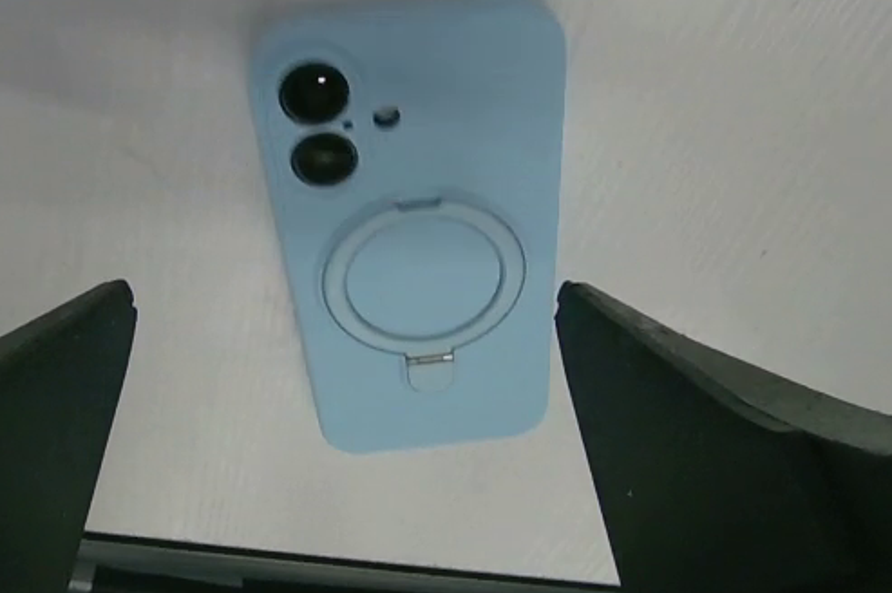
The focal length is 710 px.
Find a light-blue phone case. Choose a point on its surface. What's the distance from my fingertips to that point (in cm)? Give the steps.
Where the fingertips would meet: pixel (344, 297), depth ~ 14.9 cm
Light-blue phone case: pixel (422, 259), depth ~ 19.3 cm
Forward = object depth - fingertip depth = 19.3 - 14.9 = 4.4 cm
Right of the fingertips ~ 2.1 cm
Down from the fingertips ~ -0.5 cm
Total distance = sqrt(forward**2 + right**2 + down**2) = sqrt(4.4**2 + 2.1**2 + (-0.5)**2) = 4.9 cm
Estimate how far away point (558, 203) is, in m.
0.187
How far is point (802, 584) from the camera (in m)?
0.070
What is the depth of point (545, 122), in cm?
17.2
